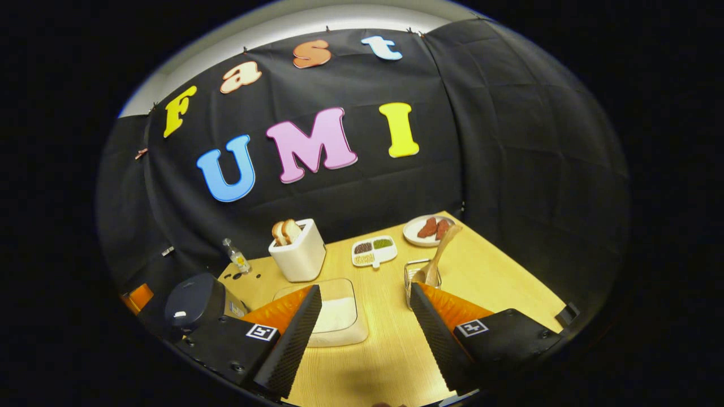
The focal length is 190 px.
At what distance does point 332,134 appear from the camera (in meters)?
0.72

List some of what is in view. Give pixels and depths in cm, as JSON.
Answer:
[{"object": "chopstick holder", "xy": [422, 277], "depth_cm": 36.9}, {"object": "wooden spoon", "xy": [438, 254], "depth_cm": 35.9}, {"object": "rice dish", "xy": [337, 316], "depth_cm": 37.3}]

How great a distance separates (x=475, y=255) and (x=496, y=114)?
2.487ft

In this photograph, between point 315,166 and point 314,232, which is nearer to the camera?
point 314,232

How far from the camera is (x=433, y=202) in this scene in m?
0.92

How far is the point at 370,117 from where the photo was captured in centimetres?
74.2

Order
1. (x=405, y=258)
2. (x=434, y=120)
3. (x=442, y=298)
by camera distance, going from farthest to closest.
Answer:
1. (x=434, y=120)
2. (x=405, y=258)
3. (x=442, y=298)

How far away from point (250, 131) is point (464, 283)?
3.333 feet

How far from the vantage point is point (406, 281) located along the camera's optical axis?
0.38m

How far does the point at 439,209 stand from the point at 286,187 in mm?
795

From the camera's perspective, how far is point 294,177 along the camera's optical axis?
0.74 m

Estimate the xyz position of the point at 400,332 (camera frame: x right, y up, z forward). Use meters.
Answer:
(0.082, -0.308, 0.302)

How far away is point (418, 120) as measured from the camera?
79.4 cm

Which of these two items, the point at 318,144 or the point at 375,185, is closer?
the point at 318,144

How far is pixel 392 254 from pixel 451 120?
0.88 m

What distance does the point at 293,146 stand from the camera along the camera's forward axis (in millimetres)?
700

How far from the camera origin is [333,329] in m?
0.33

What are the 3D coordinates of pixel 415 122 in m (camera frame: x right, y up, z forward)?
(0.263, 0.487, 0.792)
